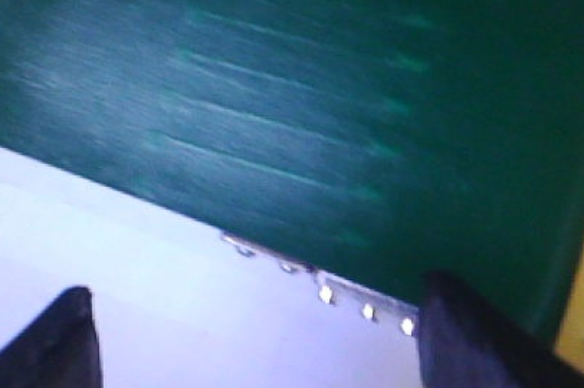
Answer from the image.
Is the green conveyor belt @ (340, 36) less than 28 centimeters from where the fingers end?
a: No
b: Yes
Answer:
b
